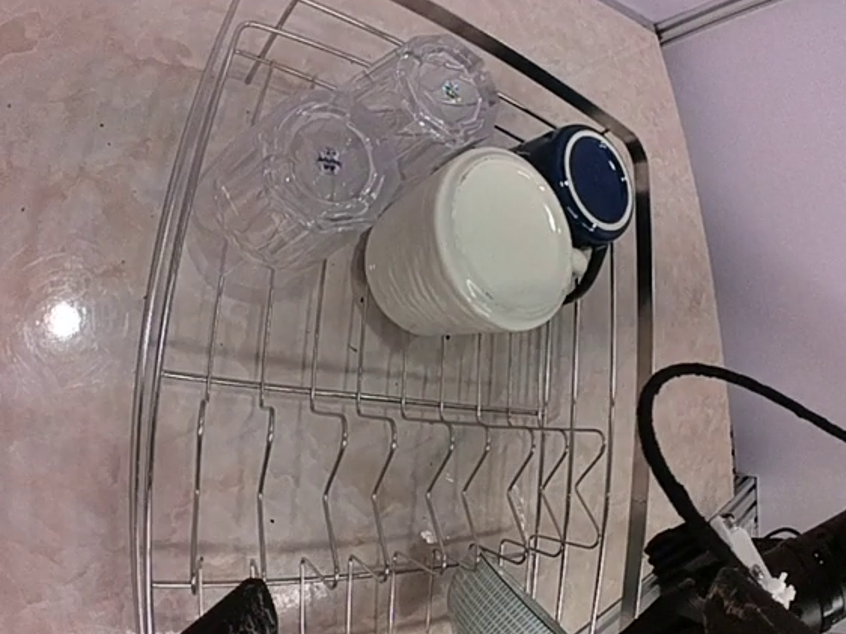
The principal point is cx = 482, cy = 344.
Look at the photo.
What translation vector, in centimeters, points from the camera to the navy mug? Axes: x right, y up, z forward.

6.1, 11.5, 32.0

